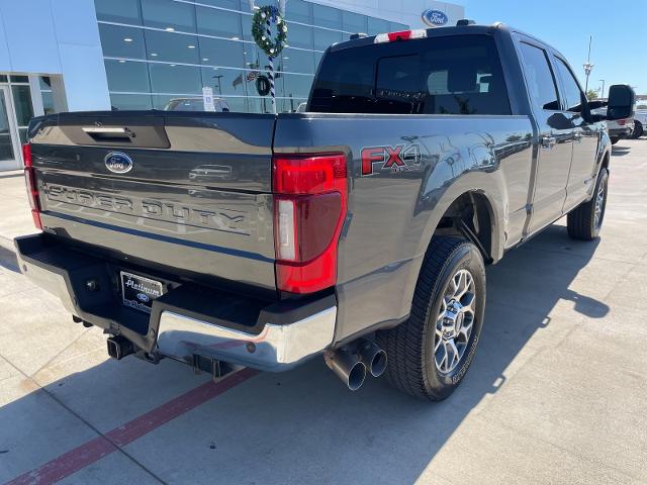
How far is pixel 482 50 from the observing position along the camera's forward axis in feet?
11.6

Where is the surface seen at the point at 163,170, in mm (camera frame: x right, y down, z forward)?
(-646, -291, 2059)

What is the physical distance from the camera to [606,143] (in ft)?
18.6

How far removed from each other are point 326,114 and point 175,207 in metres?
0.73

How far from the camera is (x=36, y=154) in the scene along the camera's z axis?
2730 mm

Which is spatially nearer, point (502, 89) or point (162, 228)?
point (162, 228)

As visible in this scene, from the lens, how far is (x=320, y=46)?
904 inches

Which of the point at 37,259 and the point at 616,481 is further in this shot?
the point at 37,259

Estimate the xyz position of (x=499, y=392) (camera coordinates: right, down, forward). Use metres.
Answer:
(0.99, 0.85, 2.88)

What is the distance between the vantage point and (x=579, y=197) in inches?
197

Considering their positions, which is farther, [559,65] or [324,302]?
[559,65]

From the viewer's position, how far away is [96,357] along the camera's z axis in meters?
3.42

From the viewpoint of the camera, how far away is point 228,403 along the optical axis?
285cm

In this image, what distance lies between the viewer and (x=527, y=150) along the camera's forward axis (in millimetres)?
3375

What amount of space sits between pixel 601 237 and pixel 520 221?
341cm

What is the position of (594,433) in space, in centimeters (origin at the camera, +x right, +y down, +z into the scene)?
(133, 94, 250)

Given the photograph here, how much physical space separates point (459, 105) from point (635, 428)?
227 cm

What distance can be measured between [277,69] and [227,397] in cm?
1963

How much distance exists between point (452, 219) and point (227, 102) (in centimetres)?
1700

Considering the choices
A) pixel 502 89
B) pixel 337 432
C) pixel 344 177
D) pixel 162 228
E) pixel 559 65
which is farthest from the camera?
pixel 559 65

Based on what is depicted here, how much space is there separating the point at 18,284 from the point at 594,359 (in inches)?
192

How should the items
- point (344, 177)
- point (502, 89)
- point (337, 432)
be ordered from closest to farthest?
point (344, 177), point (337, 432), point (502, 89)

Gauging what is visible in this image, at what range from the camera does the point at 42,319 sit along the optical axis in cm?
402
